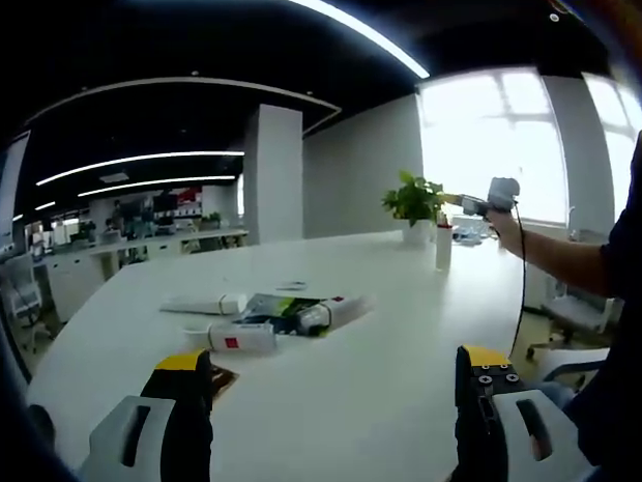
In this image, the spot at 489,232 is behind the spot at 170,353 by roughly 58.8 inches.
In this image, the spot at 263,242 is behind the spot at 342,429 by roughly 107.3 inches.
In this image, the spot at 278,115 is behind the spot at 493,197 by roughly 95.1 inches.
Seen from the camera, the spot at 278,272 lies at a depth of 23.8 inches.
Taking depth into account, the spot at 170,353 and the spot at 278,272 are 16.2 inches apart.
